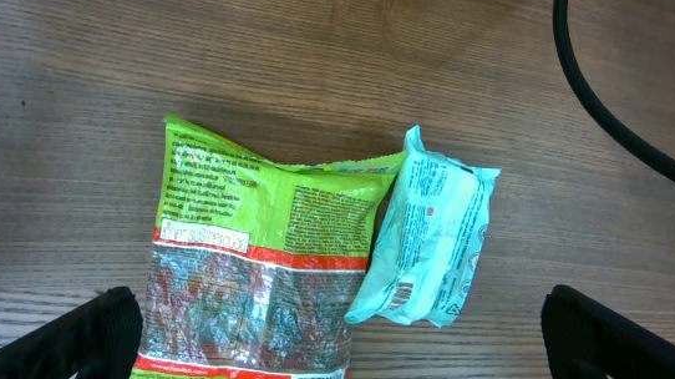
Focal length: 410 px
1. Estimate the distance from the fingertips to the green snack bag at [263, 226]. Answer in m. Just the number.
0.141
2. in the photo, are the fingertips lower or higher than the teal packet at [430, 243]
lower
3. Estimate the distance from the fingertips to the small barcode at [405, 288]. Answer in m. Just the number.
0.161
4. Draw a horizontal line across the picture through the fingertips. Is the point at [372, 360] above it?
no
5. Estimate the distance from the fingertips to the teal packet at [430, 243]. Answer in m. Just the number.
0.165
